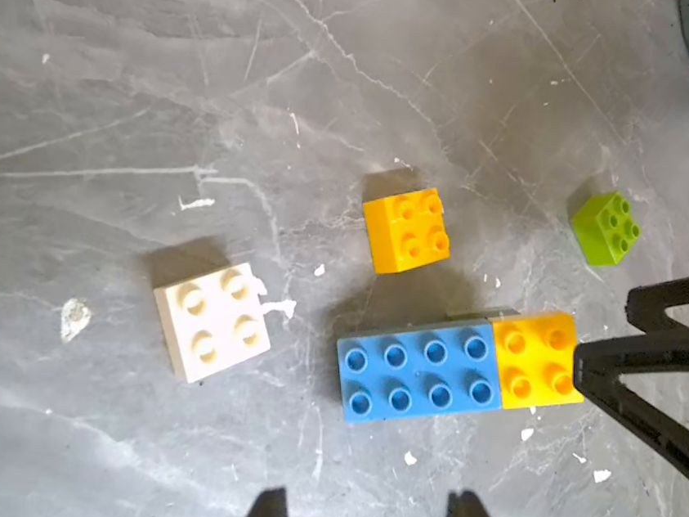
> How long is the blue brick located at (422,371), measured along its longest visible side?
Roughly 6.3 cm at its longest.
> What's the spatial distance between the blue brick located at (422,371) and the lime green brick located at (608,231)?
Roughly 16.9 cm.
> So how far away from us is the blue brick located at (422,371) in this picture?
22.1 cm, roughly.
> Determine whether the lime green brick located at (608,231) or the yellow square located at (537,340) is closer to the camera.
Should be the yellow square.
